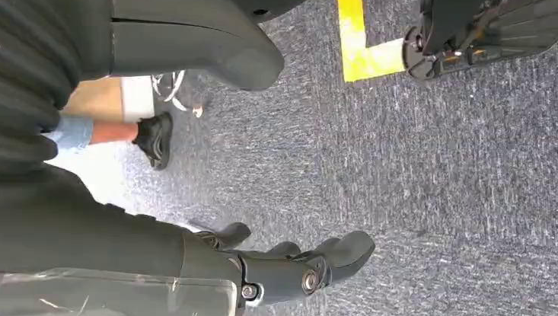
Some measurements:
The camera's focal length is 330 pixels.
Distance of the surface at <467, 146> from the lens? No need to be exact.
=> 55 cm
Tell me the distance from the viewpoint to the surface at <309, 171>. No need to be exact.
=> 83 cm
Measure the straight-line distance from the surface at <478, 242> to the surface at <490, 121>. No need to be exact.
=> 21 cm
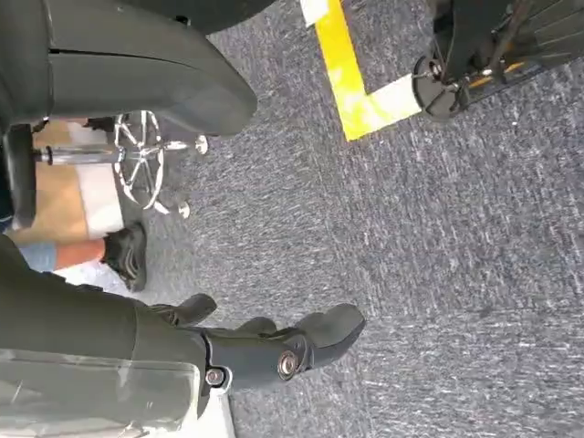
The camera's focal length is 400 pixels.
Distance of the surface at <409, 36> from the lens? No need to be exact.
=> 62 cm
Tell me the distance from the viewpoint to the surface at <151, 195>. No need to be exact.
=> 125 cm
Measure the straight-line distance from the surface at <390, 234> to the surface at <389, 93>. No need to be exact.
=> 23 cm
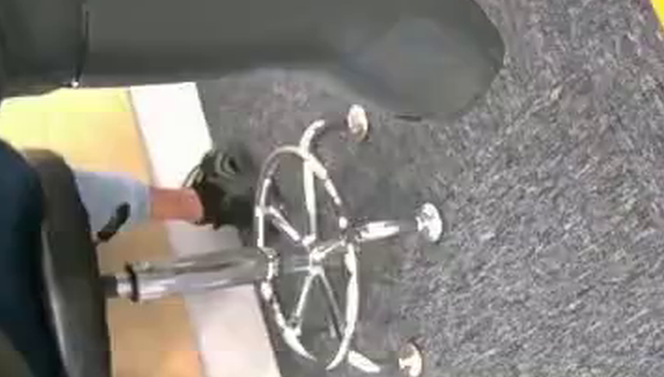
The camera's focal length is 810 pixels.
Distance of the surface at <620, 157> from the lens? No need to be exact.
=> 76 cm
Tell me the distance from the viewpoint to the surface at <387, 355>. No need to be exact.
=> 119 cm
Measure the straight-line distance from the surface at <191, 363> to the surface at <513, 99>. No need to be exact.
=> 94 cm
